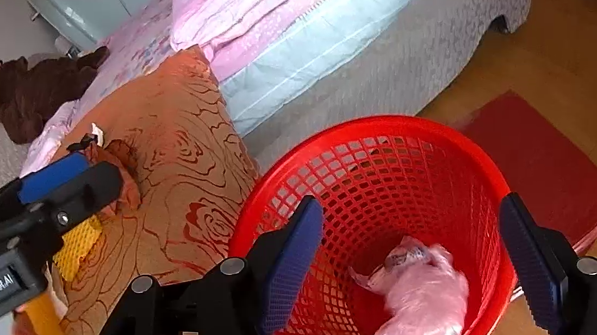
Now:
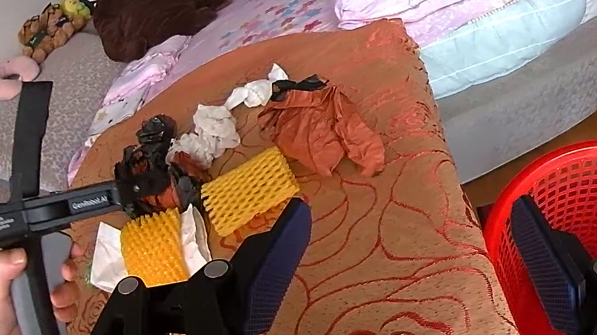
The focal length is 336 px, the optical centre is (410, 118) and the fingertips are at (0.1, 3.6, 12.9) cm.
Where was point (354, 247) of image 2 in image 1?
[124, 274]
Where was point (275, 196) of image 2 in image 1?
[86, 241]
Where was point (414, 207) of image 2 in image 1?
[152, 231]
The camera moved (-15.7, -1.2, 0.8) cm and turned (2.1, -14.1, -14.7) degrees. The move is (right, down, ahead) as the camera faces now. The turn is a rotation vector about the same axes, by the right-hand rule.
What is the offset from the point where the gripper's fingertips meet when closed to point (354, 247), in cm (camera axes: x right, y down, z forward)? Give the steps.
Match in image 1: (124, 274)
Lens distortion: too large to triangulate
Depth by eye ≈ 19.8 cm
Right of the camera ≈ -3.6 cm
Down from the camera ≈ 8.1 cm
Offset = (right, down, depth) - fingertips = (-3.6, 8.1, 19.8) - (0.1, 3.6, 12.9) = (-3.7, 4.5, 6.9) cm
If I closed now, would that point be between the fingertips? no
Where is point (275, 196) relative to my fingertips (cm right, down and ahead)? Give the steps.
Match in image 1: (86, 241)
Lens distortion: too large to triangulate
Depth by eye ≈ 22.9 cm
Right of the camera ≈ -10.0 cm
Down from the camera ≈ 5.7 cm
Offset = (right, down, depth) - fingertips = (-10.0, 5.7, 22.9) - (0.1, 3.6, 12.9) = (-10.1, 2.1, 10.0) cm
If I closed now, would that point be between the fingertips? no
